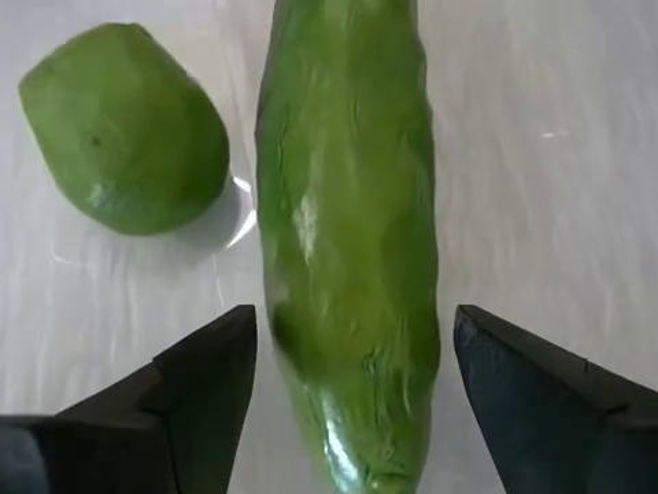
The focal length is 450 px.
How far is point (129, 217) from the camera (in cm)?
9.9
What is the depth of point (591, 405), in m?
0.06
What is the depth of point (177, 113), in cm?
9.5
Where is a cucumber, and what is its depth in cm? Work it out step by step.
Location: (343, 111)
Endpoints: (263, 249), (435, 243)
Size in pixels = sqrt((435 - 263)**2 + (249 - 243)**2) = 172 px
Real size ~ 3.7 cm
Depth = focal length * real size / size in pixels = 450 * 3.7 / 172 = 9.7 cm
